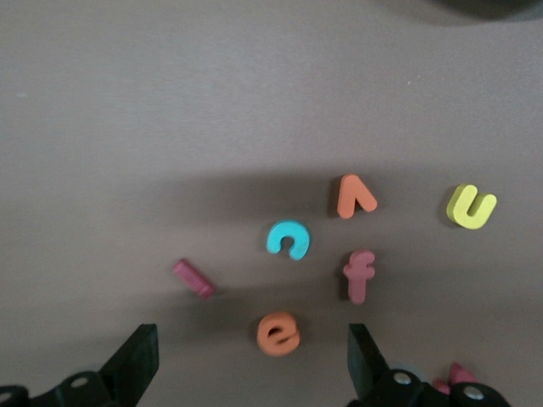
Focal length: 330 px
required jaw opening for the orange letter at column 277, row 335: 1.0 inches
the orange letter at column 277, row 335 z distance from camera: 8.1 inches
